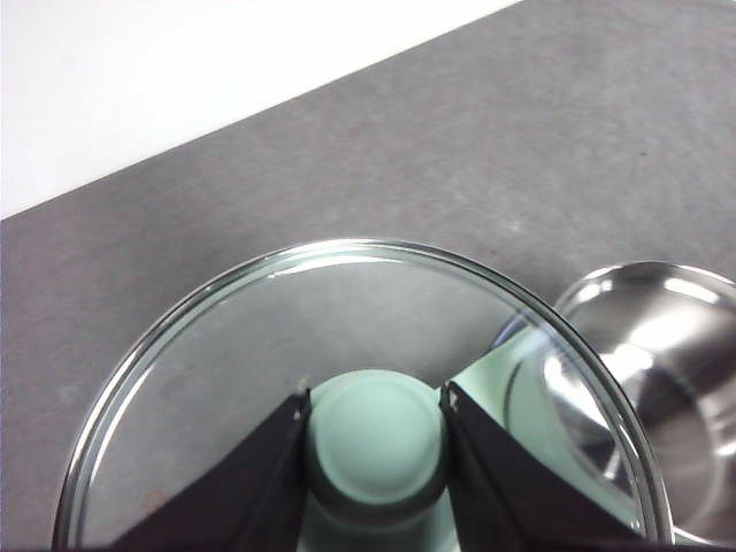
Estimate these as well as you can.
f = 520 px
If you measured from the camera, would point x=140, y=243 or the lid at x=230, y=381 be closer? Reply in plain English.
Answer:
Of the two, point x=140, y=243 and the lid at x=230, y=381, the one nearest the camera is the lid at x=230, y=381.
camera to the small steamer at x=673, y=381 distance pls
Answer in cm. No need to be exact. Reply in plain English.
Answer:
From the viewpoint of this photo, the small steamer at x=673, y=381 is 35 cm away.
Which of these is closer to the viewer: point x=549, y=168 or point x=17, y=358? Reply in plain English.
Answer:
Measured from the camera, the closer of point x=549, y=168 and point x=17, y=358 is point x=17, y=358.
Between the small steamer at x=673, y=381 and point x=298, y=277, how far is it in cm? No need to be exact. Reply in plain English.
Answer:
A string stretched from point x=298, y=277 to the small steamer at x=673, y=381 would measure 30 cm.
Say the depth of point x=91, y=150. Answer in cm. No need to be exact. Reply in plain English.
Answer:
The distance between the lens and point x=91, y=150 is 48 cm.
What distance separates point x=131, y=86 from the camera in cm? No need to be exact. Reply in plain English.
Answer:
Along the camera's viewing axis, point x=131, y=86 is 46 cm out.
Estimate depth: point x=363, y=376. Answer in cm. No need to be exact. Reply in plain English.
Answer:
The camera is separated from point x=363, y=376 by 11 cm.
